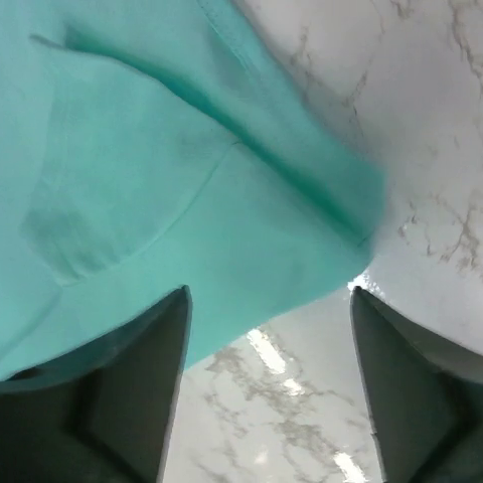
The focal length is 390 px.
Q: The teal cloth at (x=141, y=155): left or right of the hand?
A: Going by the photo, left.
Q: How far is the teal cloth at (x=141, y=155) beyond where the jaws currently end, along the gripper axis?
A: Still 115 millimetres.
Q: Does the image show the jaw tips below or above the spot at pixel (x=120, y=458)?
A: The jaw tips appear above the spot at pixel (x=120, y=458) in the image.
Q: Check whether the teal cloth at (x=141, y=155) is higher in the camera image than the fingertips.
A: Yes.
